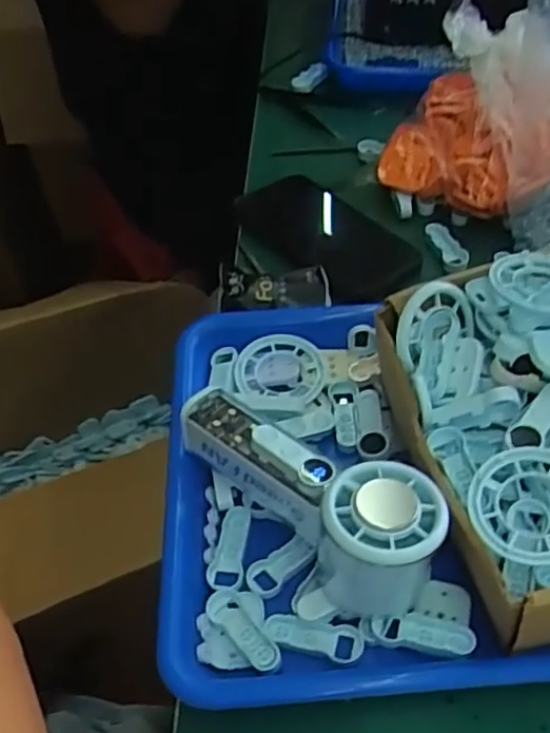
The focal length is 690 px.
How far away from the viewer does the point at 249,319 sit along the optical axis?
1.504 ft

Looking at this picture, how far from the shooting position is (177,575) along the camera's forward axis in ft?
1.136

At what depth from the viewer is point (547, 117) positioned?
487mm

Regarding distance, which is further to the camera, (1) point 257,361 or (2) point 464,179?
(2) point 464,179

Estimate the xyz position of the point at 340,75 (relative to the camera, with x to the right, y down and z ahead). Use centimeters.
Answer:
(6.2, -26.3, 67.3)

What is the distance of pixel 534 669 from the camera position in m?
0.296

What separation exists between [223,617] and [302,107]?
1.604ft

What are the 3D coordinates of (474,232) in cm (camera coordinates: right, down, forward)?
(15.5, -10.2, 54.2)

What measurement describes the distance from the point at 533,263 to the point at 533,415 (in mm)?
94

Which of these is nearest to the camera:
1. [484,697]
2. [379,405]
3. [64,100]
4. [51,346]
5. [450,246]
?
[484,697]

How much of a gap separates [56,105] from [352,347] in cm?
95.2

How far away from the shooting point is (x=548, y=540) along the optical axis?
29.3 centimetres

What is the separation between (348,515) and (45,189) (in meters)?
1.301

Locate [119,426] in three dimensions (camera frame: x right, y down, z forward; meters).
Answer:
(-0.206, 0.082, 0.934)

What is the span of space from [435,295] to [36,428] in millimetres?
658

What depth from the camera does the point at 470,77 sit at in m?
0.548

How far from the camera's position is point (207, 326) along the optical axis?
0.452m

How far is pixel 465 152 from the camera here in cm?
53.3

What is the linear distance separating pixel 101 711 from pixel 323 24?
0.743 m

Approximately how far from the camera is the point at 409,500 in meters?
0.319

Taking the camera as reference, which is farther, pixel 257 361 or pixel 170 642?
pixel 257 361

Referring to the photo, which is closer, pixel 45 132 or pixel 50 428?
pixel 50 428

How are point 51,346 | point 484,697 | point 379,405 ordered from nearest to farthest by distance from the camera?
1. point 484,697
2. point 379,405
3. point 51,346
